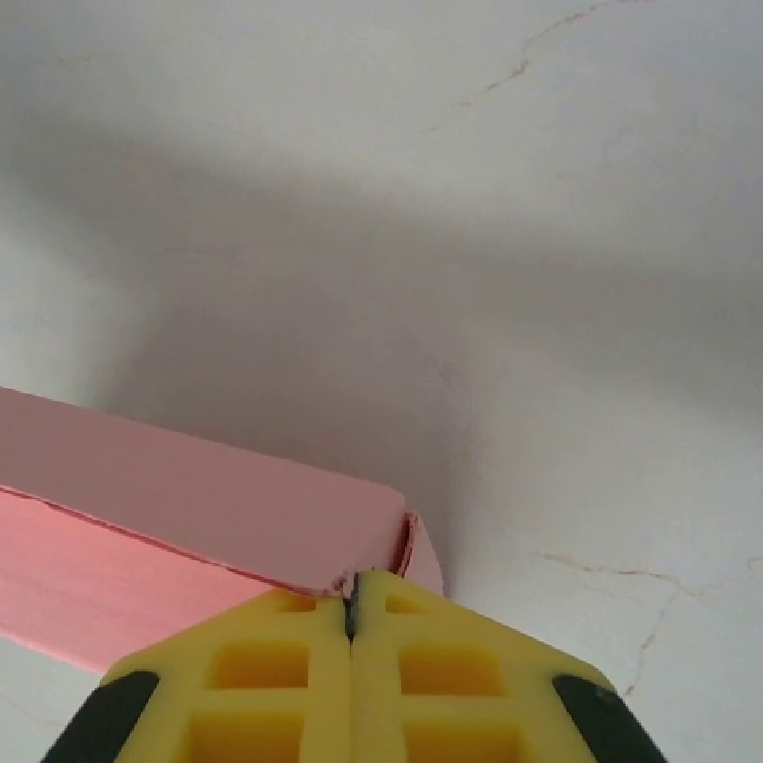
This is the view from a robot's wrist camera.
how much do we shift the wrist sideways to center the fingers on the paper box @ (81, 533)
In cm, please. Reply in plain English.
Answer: Around 4.7 centimetres left.
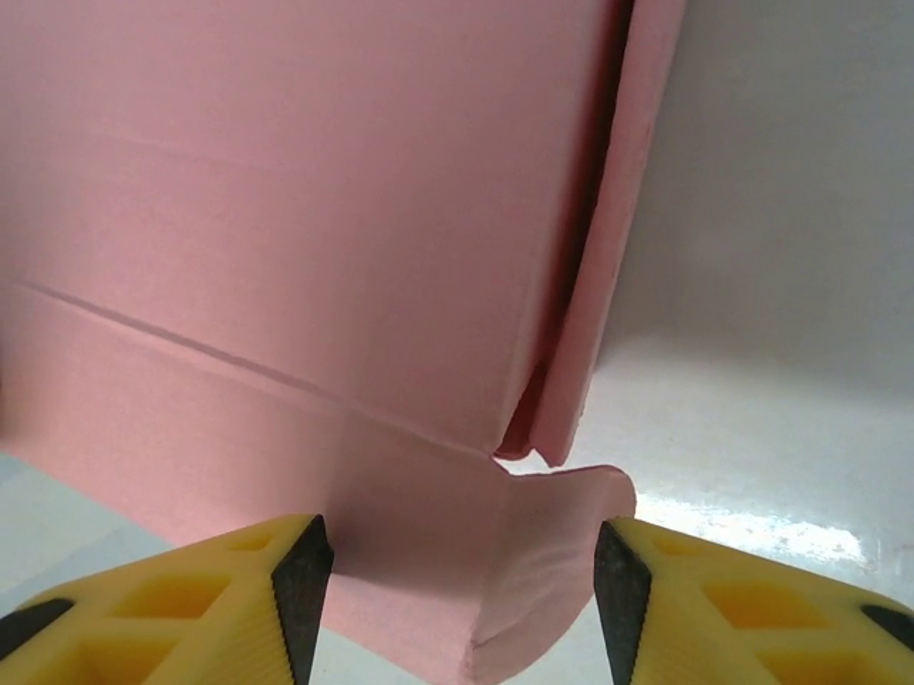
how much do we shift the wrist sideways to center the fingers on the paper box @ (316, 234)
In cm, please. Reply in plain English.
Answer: Around 2.4 centimetres left.
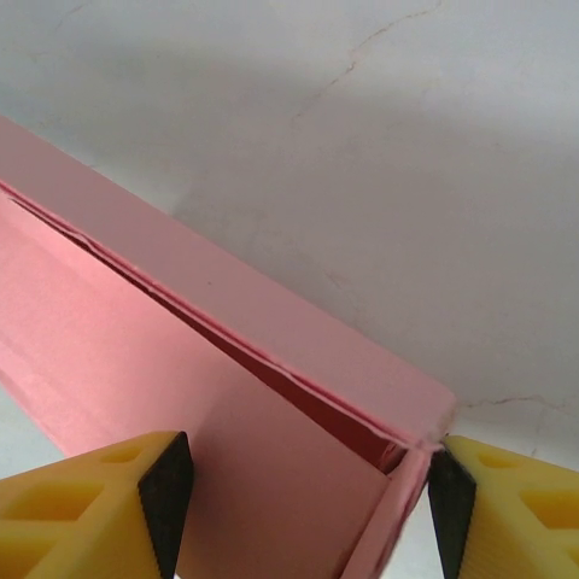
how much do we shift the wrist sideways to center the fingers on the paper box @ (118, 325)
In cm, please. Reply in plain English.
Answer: Around 4.4 centimetres left.
